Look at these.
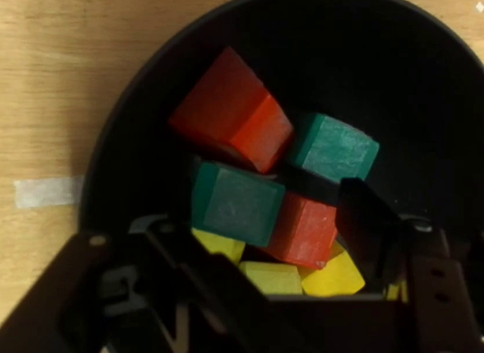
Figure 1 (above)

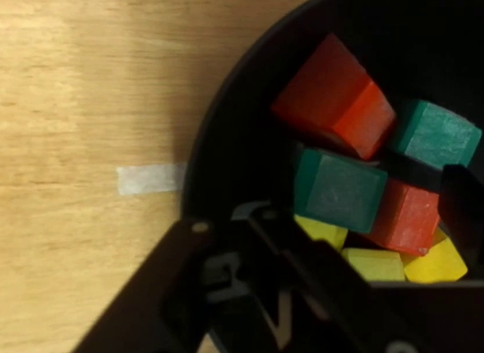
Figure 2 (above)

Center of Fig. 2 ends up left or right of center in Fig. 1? Left.
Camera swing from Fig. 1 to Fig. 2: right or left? Left.
